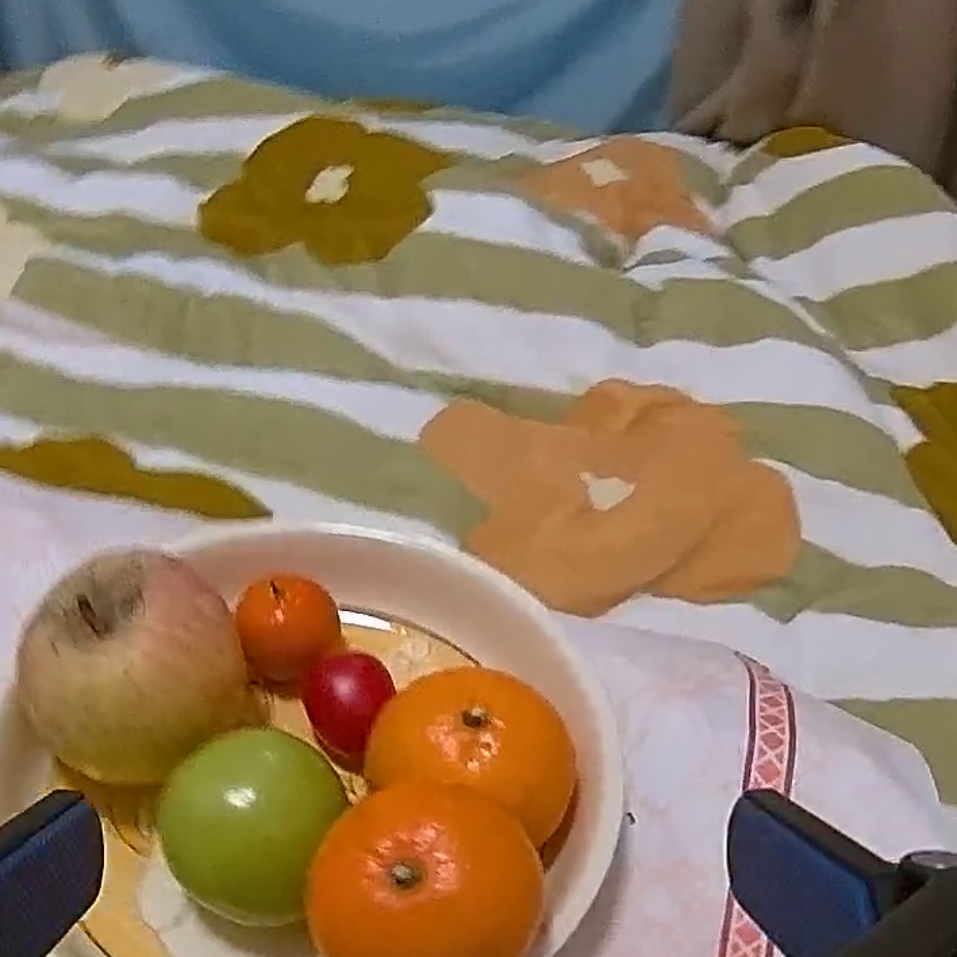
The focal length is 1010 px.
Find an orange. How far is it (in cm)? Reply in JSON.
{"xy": [426, 887], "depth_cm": 23.0}
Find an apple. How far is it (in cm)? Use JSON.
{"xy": [245, 807], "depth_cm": 26.7}
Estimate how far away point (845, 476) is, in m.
0.712
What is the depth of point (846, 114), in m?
1.048
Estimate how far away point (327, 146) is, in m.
1.021
